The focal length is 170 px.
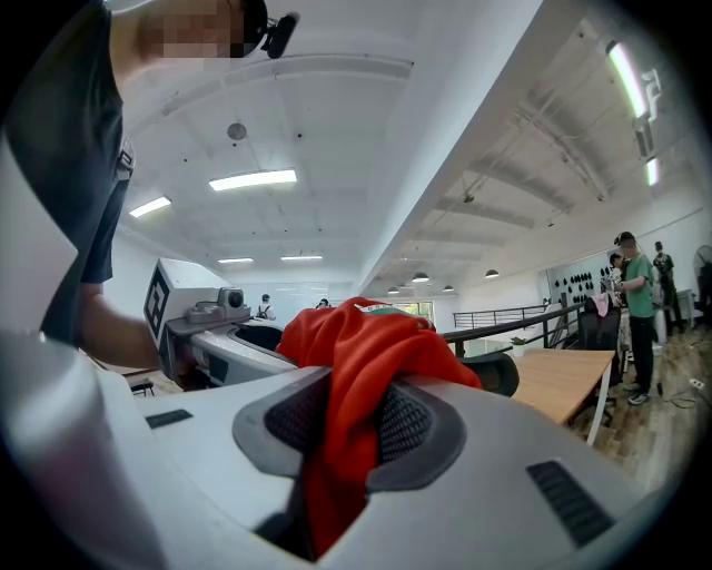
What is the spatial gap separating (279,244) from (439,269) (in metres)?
6.60

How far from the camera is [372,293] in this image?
6.98 meters

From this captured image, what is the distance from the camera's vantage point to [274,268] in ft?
19.86

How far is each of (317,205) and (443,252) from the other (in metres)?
5.06

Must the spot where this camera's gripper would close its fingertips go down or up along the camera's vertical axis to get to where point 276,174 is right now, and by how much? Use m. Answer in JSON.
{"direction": "up", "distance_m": 1.445}

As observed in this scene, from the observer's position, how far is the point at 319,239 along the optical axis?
18.190ft

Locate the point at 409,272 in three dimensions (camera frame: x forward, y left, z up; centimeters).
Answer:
(692.7, -231.8, 57.3)

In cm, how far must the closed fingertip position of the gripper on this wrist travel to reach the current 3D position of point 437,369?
6.1

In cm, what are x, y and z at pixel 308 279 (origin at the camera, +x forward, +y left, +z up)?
(620.1, 175.7, 21.5)

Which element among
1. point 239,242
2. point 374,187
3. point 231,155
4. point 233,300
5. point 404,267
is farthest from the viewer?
point 404,267

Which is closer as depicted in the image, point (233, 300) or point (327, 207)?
point (233, 300)

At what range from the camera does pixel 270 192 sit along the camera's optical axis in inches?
128.12

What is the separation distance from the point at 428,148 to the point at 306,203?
334.2cm

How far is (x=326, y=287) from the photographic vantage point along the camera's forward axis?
247.69 inches

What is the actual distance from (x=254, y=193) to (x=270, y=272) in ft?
11.04

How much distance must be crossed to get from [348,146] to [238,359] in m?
3.26

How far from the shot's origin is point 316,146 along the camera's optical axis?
228.3cm

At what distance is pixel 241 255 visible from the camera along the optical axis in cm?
585.1

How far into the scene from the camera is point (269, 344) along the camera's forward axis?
0.17 meters

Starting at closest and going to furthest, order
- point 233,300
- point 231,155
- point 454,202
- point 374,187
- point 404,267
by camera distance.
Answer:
point 233,300, point 231,155, point 374,187, point 454,202, point 404,267

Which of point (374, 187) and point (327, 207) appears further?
point (327, 207)

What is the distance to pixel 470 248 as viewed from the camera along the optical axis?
5.88 m

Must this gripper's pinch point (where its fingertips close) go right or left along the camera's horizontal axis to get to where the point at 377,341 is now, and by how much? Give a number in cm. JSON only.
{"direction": "right", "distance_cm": 2.0}

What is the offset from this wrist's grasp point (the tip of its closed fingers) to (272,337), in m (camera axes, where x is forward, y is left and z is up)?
(0.069, 0.088, -0.006)

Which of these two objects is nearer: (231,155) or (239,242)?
(231,155)

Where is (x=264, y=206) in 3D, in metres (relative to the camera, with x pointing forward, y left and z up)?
(3.751, 2.319, 2.018)

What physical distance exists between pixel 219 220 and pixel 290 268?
293.6 centimetres
